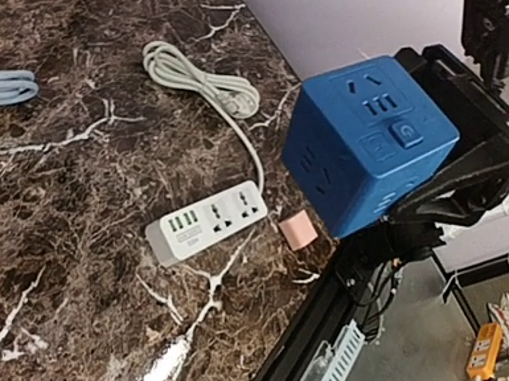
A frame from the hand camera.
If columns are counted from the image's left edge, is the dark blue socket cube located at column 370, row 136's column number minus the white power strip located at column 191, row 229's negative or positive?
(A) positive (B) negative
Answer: A
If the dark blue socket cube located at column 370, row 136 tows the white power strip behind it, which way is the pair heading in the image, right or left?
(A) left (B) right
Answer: B
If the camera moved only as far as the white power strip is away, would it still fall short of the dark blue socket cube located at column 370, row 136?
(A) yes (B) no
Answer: B
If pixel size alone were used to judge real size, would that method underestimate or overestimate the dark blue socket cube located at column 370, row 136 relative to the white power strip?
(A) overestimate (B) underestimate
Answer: A
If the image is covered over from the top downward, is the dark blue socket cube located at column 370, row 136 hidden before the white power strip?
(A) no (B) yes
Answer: B
